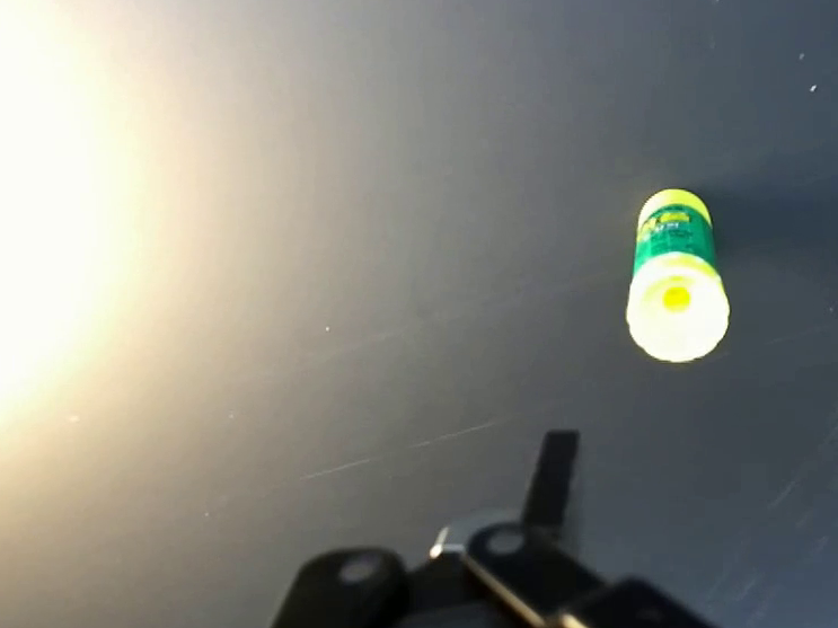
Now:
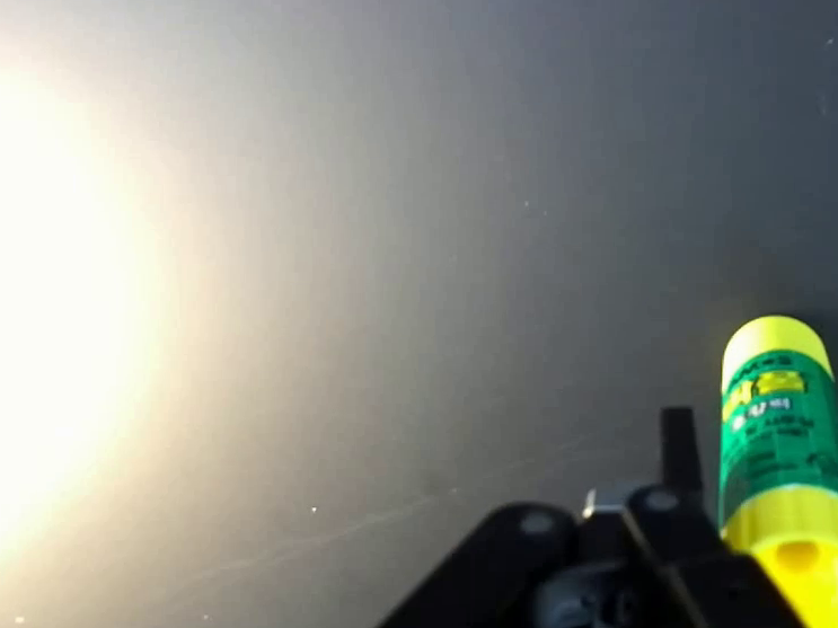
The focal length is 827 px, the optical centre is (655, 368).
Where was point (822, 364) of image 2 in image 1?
[703, 215]
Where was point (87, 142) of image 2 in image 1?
[178, 32]
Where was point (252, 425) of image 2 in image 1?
[285, 259]
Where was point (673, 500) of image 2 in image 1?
on the gripper
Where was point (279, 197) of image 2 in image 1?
[323, 83]
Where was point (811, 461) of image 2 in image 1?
[688, 246]
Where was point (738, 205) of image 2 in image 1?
[653, 108]
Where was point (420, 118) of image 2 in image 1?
[432, 31]
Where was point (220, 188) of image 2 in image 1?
[278, 74]
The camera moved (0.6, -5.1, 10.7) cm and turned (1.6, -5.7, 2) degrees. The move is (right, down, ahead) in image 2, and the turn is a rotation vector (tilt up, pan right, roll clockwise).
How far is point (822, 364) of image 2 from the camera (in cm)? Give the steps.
Same point in image 1: (703, 215)
Lens distortion: small
Without the rotation = (703, 215) rotated by (-1.6, 5.7, -2) degrees = (781, 234)
Parallax in y = 234 − 364 = -130 px
Pixels from centre = 234 − 368 = -134 px
Depth = (focal length × move down − pixels from centre × move ahead) ÷ parallax = (827 × (-5.1) − (-134) × 10.7) ÷ (-130) = (-4217.7 − (-1433.8)) ÷ (-130) = -2783.9 ÷ (-130) = 21.4 cm
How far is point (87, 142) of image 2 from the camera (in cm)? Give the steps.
Same point in image 1: (178, 32)
Lens distortion: small
Without the rotation = (178, 32) rotated by (-1.6, 5.7, -2) degrees = (276, 89)
Parallax in x = 276 − 87 = 189 px
Pixels from centre = 276 − 655 = -379 px
Depth = (focal length × move right − pixels from centre × move ahead) ÷ parallax = (827 × 0.6 − (-379) × 10.7) ÷ 189 = (496.2 − (-4055.3)) ÷ 189 = 4551.5 ÷ 189 = 24.1 cm
